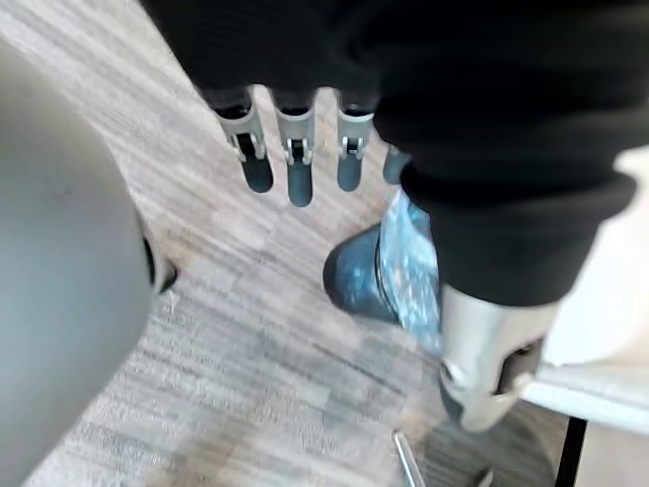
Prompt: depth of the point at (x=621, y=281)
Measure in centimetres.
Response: 45.1

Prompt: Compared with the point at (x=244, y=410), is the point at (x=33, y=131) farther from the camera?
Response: No

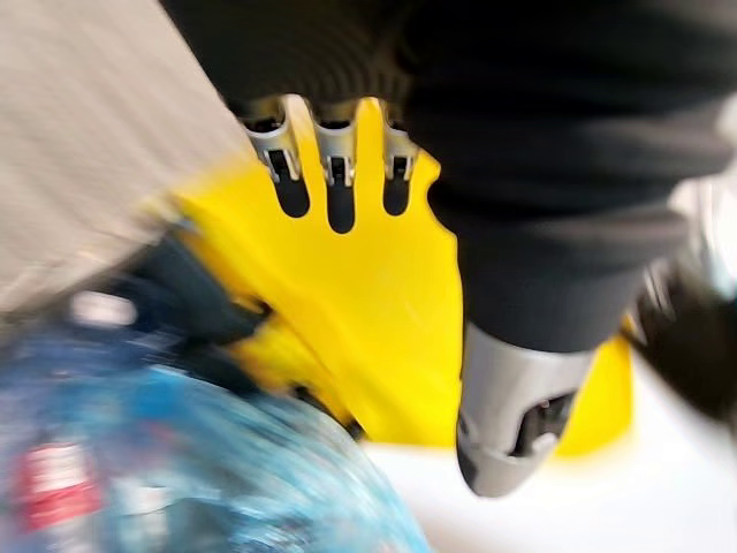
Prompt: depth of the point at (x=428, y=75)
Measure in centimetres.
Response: 6.0

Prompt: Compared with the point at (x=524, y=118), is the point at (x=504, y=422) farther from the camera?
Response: Yes

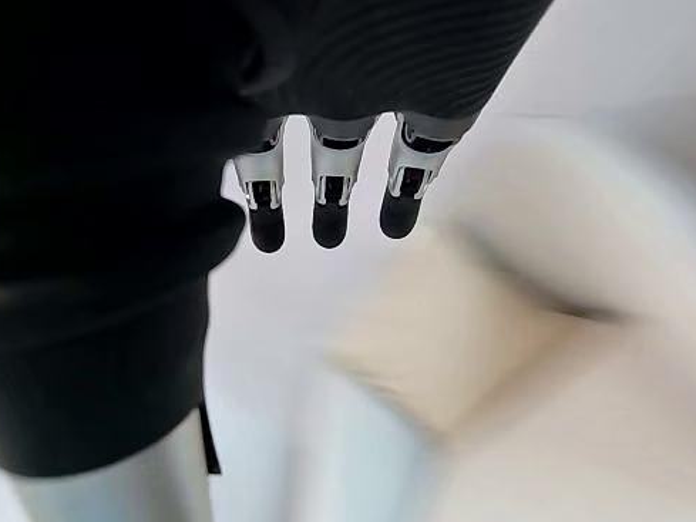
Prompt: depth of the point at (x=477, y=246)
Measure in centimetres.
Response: 82.7

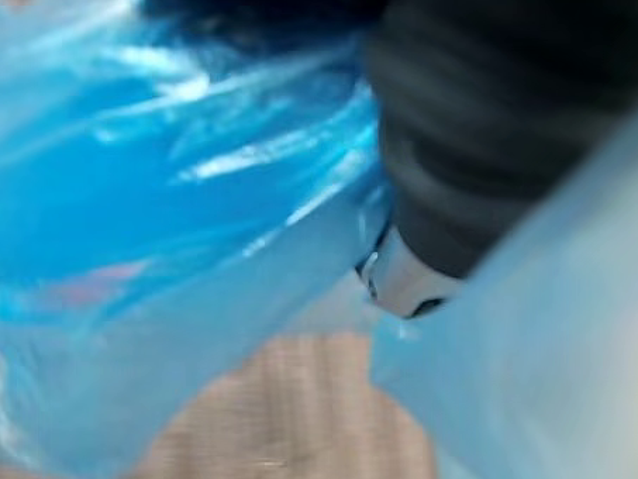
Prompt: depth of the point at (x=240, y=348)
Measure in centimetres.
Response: 11.5

